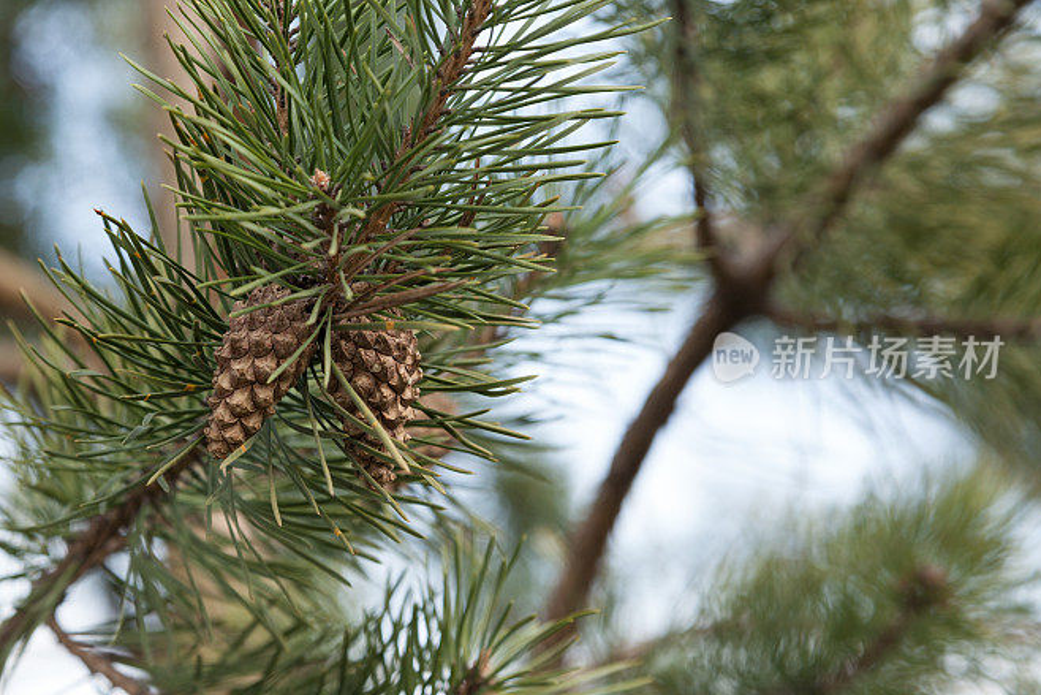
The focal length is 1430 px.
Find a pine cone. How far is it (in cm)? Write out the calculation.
Location: (255, 368)
Opposite edges: (217, 458), (288, 292)
Span in the image = √((288 − 217)² + (458 − 292)²) = 181 px
True span ≈ 4.6 cm
Distance from the camera = focal length × true span / span in the image = 1430 × 4.6 / 181 = 36.3 cm
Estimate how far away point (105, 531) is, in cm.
43.6
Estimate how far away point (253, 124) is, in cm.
36.5
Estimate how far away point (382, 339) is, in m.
0.368
